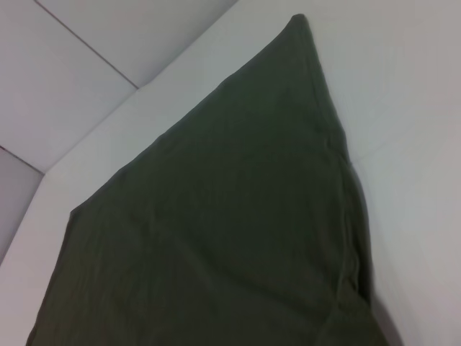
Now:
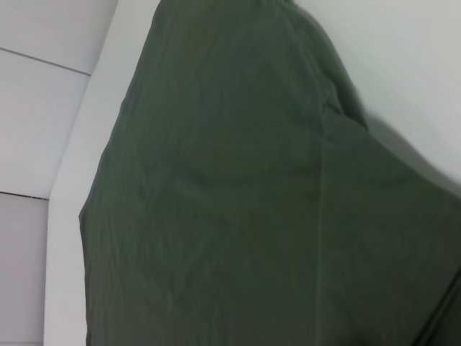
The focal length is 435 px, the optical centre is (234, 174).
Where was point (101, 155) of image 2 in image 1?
[117, 168]
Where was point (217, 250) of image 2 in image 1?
[198, 332]
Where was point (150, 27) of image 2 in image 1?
[214, 87]
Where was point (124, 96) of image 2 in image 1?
[164, 132]
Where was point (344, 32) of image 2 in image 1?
[382, 217]
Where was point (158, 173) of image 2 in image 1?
[169, 224]
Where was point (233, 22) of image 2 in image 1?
[291, 141]
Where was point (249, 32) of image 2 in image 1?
[303, 160]
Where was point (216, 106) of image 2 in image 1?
[248, 201]
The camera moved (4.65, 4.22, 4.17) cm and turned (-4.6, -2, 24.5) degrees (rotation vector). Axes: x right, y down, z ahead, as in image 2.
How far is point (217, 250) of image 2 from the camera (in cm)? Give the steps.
Match in image 1: (198, 332)
Lens distortion: small
Without the rotation = (198, 332) rotated by (4.6, 2, -24.5) degrees = (273, 292)
Shift in x = 273 − 217 = 56 px
Pixels from centre = 273 − 234 = 39 px
Depth = (focal length × move right − pixels from centre × move ahead) ÷ shift = (435 × 4.65 − 39 × 4.17) ÷ 56 = (2022.75 − 162.63) ÷ 56 = 1860.12 ÷ 56 = 33.2 cm
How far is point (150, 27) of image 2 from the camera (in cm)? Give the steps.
Match in image 1: (214, 87)
Lens distortion: small
Without the rotation = (214, 87) rotated by (4.6, 2, -24.5) degrees = (186, 65)
Shift in y = 65 − 27 = 38 px
Pixels from centre = 65 − 174 = -109 px
Depth = (focal length × move down − pixels from centre × move ahead) ÷ shift = (435 × 4.22 − (-109) × 4.17) ÷ 38 = (1835.7 − (-454.53)) ÷ 38 = 2290.23 ÷ 38 = 60.3 cm
